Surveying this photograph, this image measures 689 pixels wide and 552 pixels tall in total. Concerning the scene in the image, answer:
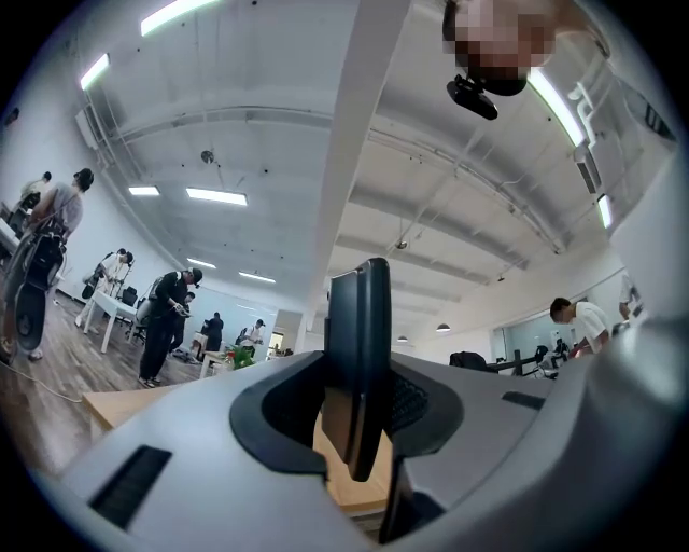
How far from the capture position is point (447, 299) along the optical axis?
5.965 m

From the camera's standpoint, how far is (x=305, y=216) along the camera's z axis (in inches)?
140.23

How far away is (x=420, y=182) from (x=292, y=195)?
2.457 metres

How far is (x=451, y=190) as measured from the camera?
7.883 feet

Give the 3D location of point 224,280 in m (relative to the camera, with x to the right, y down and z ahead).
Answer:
(-4.590, 0.261, 5.523)

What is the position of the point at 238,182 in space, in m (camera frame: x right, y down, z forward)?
(-2.183, -1.912, 2.811)

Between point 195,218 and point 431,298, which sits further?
point 431,298

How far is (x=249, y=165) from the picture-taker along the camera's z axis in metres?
2.487

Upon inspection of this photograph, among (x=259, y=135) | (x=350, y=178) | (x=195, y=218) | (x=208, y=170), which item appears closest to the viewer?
(x=350, y=178)

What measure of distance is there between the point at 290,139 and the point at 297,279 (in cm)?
492.1

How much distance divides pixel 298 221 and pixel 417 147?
2893 mm

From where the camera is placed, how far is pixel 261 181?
110.65 inches

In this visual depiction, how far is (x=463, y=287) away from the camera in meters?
5.391

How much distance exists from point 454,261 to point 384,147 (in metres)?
3.930

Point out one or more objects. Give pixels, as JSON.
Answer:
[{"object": "calculator", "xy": [360, 355]}]

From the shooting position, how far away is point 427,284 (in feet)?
18.366

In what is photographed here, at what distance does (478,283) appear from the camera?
4761mm
